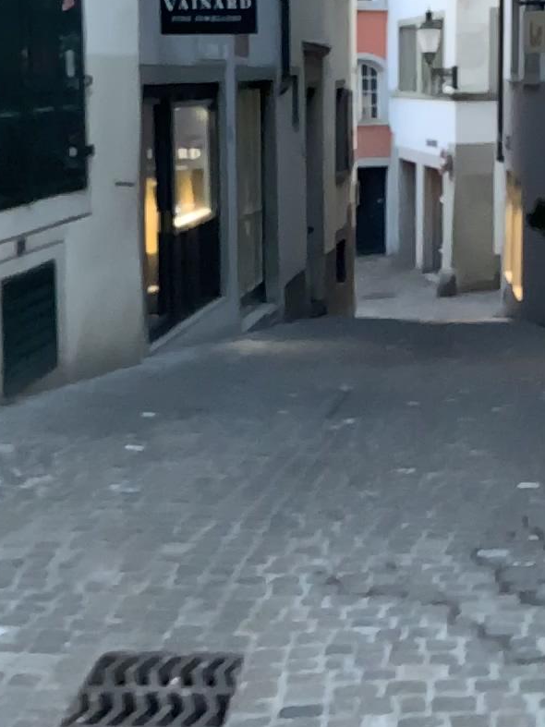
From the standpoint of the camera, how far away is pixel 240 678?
3.68 meters

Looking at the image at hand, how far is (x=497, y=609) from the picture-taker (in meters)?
4.06

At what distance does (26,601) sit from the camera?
428 cm

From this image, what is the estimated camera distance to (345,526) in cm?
495

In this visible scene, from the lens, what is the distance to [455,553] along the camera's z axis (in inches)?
181
